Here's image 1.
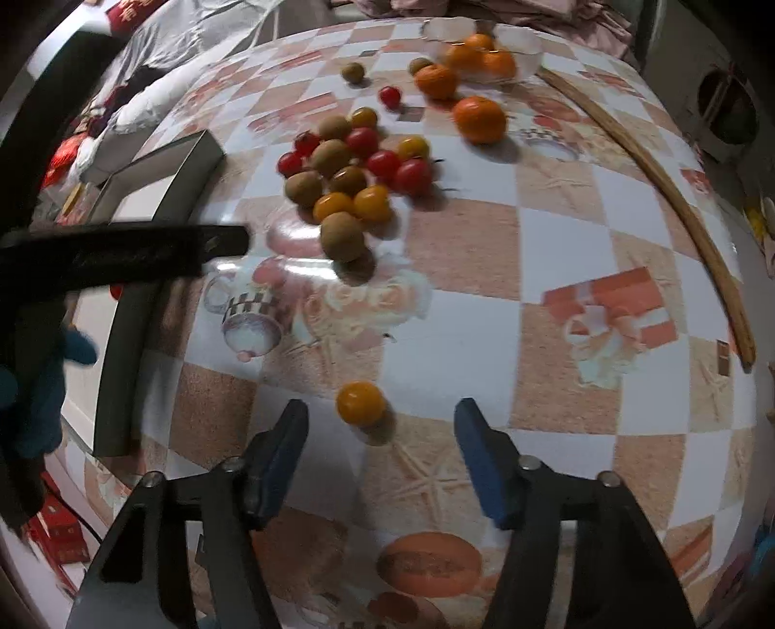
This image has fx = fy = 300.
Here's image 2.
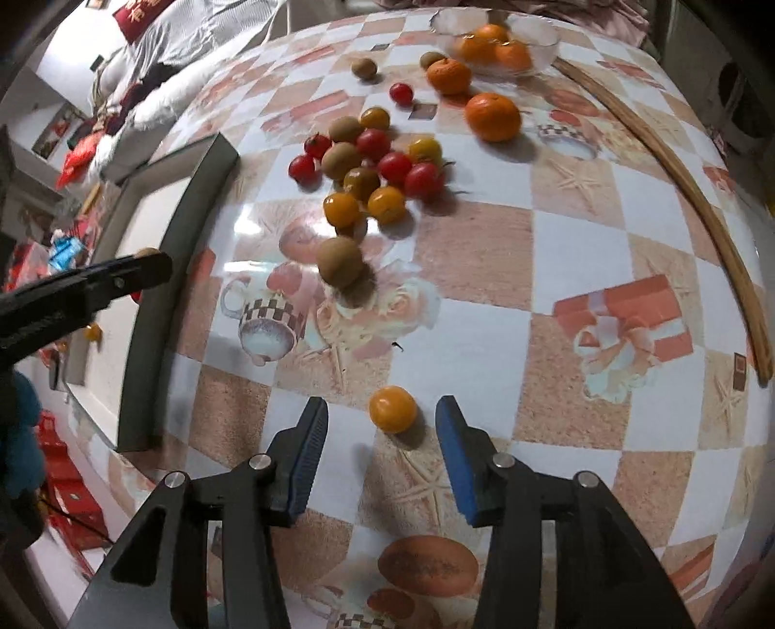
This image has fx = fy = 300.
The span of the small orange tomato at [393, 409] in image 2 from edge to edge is 0.8 in.
